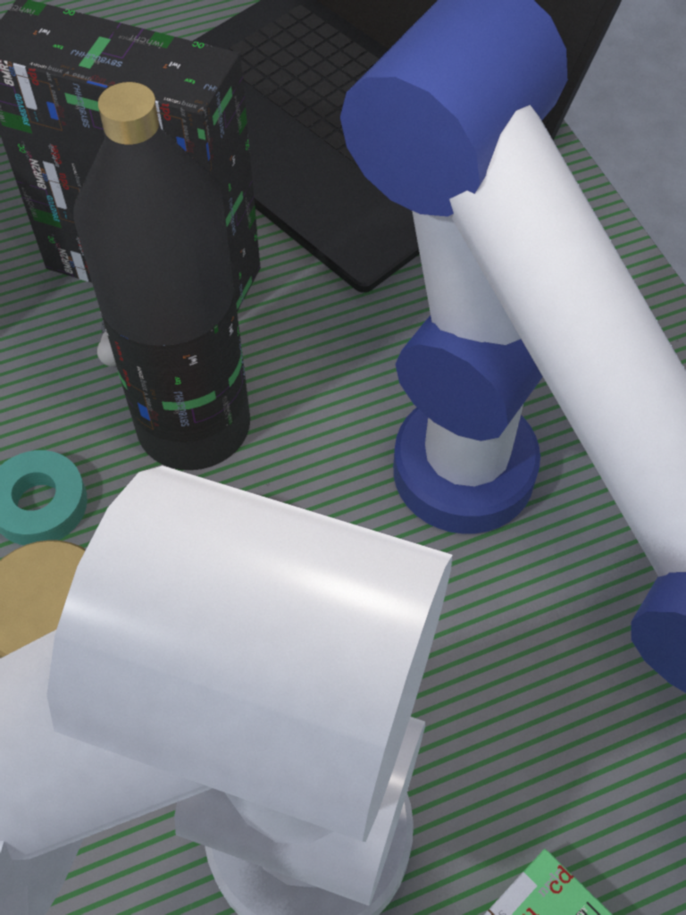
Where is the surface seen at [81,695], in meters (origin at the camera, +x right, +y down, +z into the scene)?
(-0.079, 0.072, 0.339)

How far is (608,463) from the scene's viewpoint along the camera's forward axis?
0.548 meters

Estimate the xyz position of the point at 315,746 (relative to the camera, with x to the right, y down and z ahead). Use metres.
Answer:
(-0.008, 0.083, 0.323)

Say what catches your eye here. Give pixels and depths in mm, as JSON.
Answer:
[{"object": "bottle", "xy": [163, 285], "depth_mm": 656}]

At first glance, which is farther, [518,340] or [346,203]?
[346,203]

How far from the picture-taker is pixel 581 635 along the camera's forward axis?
0.769 m

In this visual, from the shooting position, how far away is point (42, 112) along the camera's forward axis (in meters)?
0.773

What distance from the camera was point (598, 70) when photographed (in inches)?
81.10

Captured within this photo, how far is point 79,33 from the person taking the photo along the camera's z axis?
760 millimetres

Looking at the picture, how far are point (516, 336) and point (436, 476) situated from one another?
0.163 m

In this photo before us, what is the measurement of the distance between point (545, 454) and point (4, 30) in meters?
0.486

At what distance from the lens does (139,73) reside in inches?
29.09

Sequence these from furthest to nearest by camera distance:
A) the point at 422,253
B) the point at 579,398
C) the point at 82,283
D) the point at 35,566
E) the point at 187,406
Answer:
the point at 82,283 > the point at 187,406 > the point at 35,566 > the point at 422,253 > the point at 579,398

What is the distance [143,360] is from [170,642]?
16.39 inches

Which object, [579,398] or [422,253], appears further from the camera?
[422,253]

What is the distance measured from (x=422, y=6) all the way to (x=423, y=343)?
0.501 metres

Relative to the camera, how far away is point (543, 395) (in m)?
0.872

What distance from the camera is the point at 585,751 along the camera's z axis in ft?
2.387
